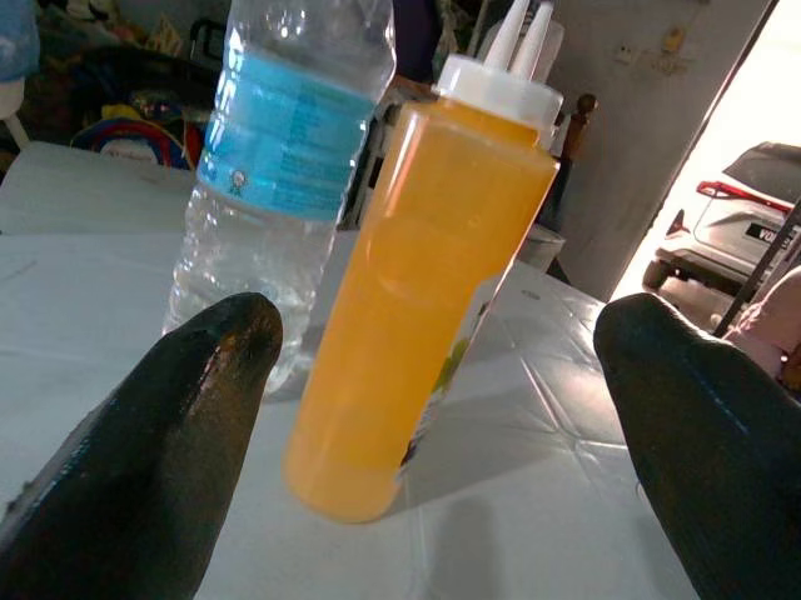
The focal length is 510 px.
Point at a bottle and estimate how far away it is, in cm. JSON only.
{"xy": [466, 178], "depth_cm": 14.5}
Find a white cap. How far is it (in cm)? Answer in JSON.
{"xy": [482, 86], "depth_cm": 14.5}
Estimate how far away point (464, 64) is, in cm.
14.9
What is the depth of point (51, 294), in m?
0.248
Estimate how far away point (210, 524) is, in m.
0.071
